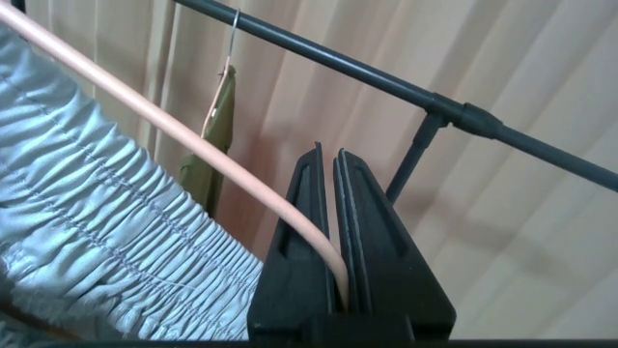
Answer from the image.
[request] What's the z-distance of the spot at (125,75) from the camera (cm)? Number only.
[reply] 84.0
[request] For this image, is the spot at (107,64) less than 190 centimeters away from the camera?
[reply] yes
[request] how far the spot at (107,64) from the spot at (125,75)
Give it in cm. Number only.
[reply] 4.8
